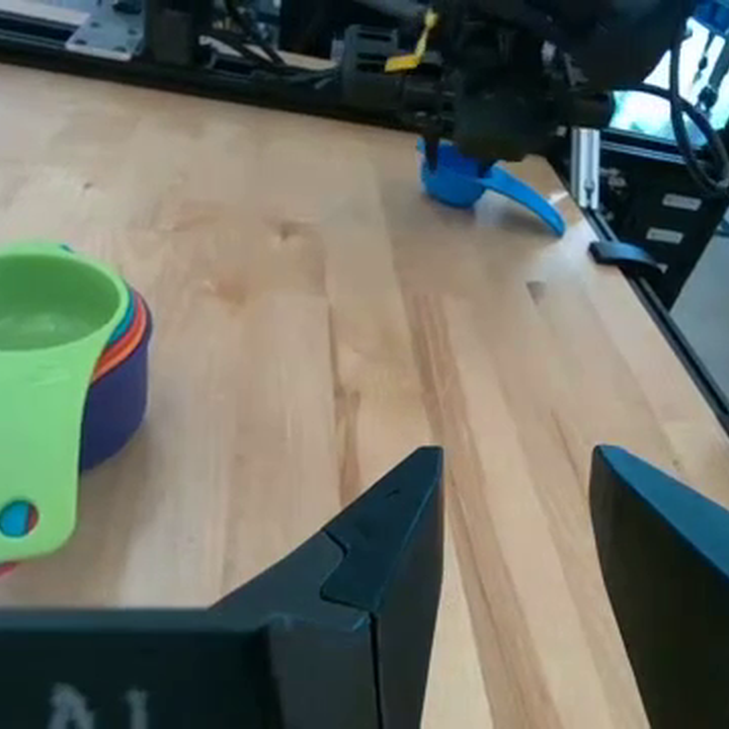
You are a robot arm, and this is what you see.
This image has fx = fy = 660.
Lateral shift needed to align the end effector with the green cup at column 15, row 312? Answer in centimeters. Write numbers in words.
nineteen centimetres to the left
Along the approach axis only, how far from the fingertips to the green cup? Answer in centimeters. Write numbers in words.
fifteen centimetres
